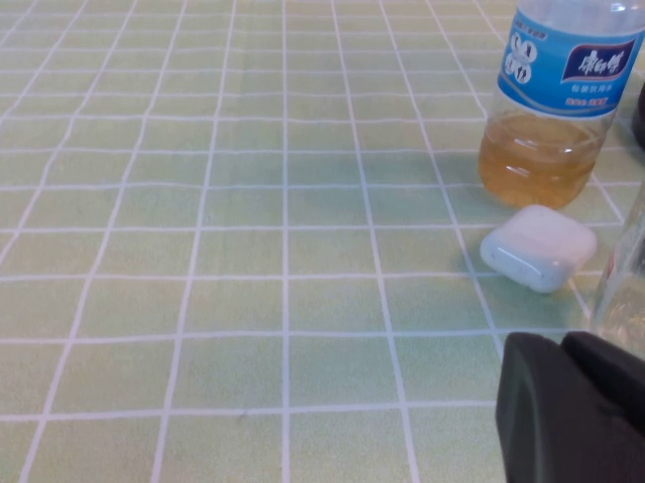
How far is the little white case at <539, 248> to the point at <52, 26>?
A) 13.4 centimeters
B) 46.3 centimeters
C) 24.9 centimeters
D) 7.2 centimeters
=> B
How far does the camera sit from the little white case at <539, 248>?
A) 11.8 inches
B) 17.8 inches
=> A
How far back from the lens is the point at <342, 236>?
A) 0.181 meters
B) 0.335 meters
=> B
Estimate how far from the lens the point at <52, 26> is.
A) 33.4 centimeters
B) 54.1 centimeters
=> B
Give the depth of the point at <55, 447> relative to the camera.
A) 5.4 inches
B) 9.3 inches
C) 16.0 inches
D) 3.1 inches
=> B
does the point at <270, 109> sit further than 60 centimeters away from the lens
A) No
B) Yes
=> A
